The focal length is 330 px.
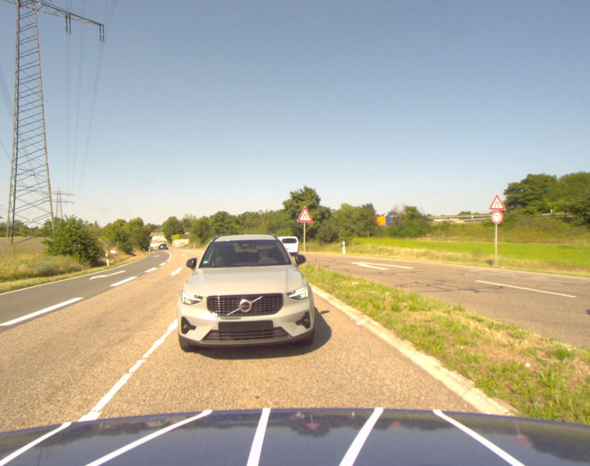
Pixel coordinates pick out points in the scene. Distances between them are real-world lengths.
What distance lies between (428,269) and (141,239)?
2741 inches

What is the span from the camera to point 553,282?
11.2m

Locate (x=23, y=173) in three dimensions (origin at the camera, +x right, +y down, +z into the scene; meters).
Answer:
(-42.99, -9.46, 49.21)

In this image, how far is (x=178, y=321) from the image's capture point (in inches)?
156

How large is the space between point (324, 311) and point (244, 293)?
12.5ft

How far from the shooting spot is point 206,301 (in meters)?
3.92

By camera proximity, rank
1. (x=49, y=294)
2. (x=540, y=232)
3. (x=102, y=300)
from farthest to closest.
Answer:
(x=540, y=232), (x=49, y=294), (x=102, y=300)

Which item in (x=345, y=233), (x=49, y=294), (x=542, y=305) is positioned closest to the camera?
(x=542, y=305)

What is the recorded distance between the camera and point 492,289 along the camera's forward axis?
10.1 m

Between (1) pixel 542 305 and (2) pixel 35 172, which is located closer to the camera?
(1) pixel 542 305

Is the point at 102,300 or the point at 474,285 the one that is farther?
the point at 474,285

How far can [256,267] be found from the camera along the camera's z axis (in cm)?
610

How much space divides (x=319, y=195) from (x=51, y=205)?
43.1 meters

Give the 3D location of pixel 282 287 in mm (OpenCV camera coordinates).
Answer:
(-191, 723, 4417)

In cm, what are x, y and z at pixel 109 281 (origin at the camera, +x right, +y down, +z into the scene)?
(-846, 220, 1437)

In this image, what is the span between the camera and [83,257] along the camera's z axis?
25.1 meters

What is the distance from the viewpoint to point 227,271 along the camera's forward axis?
20.3ft

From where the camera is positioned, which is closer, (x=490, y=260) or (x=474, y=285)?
(x=474, y=285)

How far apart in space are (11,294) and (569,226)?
5963 cm

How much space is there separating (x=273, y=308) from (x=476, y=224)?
66497 mm

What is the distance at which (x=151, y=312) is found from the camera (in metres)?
7.81

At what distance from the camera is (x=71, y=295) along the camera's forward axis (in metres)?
10.5

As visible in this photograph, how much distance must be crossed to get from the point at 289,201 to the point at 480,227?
3431cm
